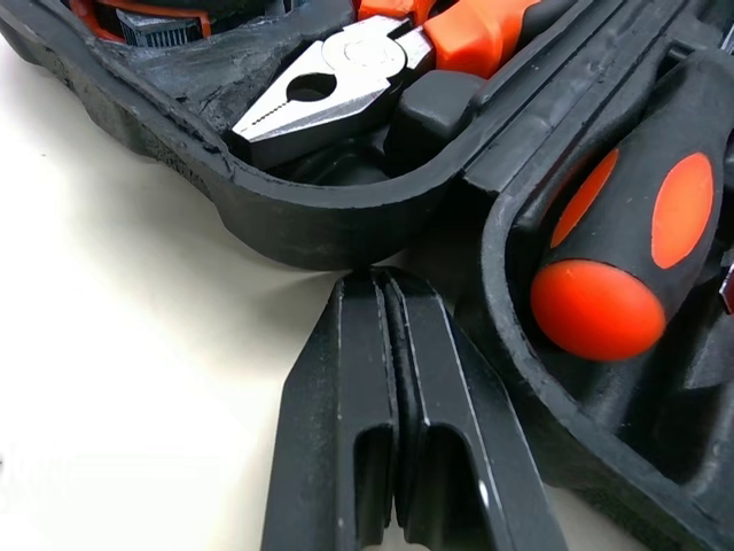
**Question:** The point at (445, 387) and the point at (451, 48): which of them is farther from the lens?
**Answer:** the point at (451, 48)

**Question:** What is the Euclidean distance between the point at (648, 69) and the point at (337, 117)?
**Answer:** approximately 7.8 cm

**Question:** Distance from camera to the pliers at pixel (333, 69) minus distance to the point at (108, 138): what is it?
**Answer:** approximately -2.7 cm

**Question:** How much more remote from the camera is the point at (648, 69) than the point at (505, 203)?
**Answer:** approximately 3.1 cm

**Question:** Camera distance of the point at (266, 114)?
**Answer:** approximately 8.9 cm

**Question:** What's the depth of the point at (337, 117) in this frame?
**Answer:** approximately 9.2 cm

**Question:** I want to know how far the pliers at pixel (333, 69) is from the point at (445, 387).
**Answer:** approximately 7.5 cm

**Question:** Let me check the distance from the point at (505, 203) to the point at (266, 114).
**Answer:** approximately 4.9 cm

